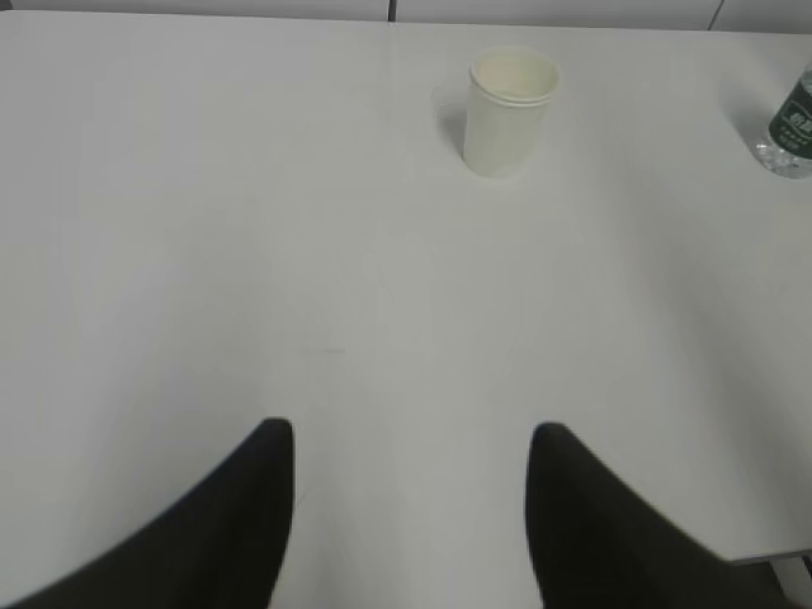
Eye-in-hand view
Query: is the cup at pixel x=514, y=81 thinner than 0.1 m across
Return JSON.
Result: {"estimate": true}
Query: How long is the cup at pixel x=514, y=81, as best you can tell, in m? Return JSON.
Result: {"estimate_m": 0.102}
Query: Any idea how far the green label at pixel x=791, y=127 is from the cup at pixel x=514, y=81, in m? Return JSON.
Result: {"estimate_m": 0.245}
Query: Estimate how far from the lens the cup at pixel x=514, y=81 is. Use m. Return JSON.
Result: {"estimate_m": 0.517}
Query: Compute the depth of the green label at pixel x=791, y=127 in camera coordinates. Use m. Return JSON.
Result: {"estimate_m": 0.542}
